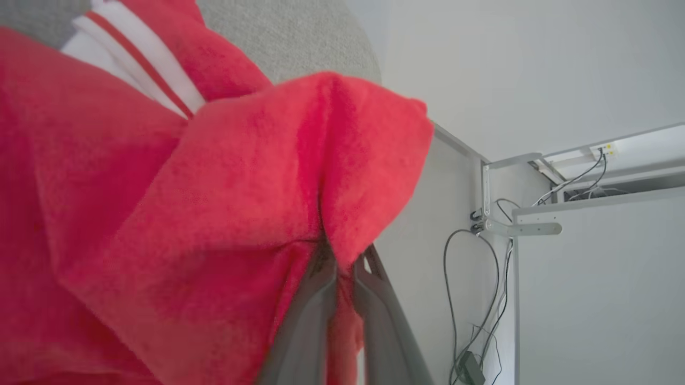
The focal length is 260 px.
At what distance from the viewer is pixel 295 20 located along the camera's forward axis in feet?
0.686

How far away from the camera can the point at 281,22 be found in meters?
0.196

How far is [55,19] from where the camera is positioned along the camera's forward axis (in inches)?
4.14

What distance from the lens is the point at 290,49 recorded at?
0.649ft

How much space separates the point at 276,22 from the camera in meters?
0.192
